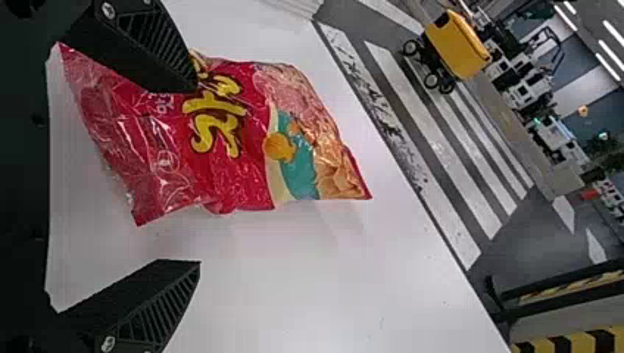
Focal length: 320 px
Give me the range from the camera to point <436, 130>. Approximately 328.9 cm.
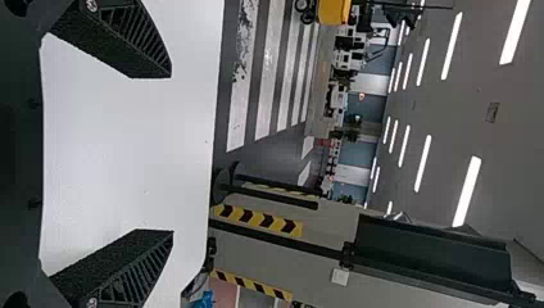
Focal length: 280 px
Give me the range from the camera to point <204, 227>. Approximately 65.0 cm.
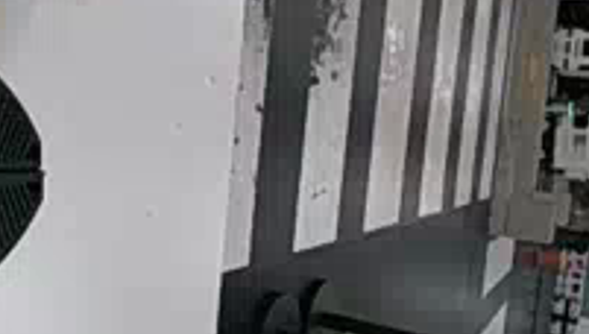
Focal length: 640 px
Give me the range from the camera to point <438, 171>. Approximately 417.2 cm.
